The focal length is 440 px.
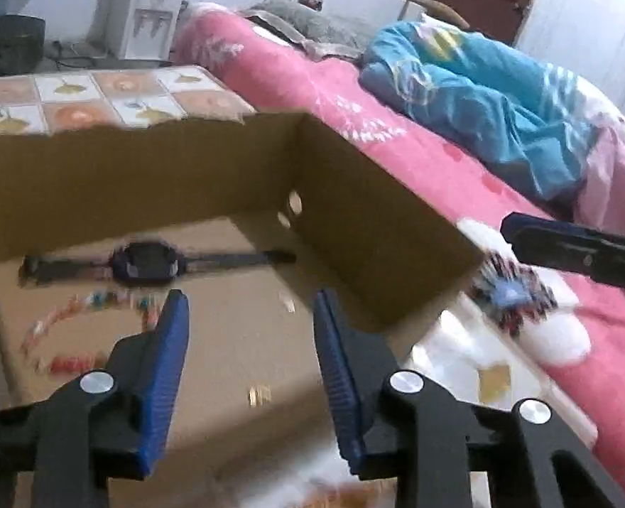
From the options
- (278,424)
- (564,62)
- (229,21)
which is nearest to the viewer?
(278,424)

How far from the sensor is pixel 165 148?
31.4 centimetres

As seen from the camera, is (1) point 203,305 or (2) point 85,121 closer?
(1) point 203,305

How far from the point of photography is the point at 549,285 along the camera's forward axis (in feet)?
1.558

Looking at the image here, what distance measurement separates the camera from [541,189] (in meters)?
0.686

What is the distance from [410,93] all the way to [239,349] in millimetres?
634

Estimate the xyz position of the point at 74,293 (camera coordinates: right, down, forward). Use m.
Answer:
(-0.171, 0.033, 0.282)

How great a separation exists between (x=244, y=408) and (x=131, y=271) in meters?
0.131

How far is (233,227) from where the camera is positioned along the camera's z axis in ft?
1.336

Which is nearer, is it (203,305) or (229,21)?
(203,305)

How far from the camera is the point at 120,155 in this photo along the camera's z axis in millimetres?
289

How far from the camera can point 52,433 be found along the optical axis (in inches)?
2.43

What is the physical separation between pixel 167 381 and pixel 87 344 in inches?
8.27

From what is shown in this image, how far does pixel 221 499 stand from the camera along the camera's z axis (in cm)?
22.7

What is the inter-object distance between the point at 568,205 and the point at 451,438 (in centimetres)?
76.2

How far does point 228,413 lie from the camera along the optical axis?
269 mm

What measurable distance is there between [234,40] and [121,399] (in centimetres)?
82.5

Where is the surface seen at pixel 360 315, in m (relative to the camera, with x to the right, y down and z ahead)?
(0.043, 0.054, 0.381)

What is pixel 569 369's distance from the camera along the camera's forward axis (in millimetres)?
396

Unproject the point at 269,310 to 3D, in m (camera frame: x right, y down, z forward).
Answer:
(-0.034, 0.045, 0.349)

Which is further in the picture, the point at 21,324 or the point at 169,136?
the point at 169,136

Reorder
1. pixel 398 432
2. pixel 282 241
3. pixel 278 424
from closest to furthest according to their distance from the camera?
pixel 398 432, pixel 278 424, pixel 282 241

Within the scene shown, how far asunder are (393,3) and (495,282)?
2.783 metres
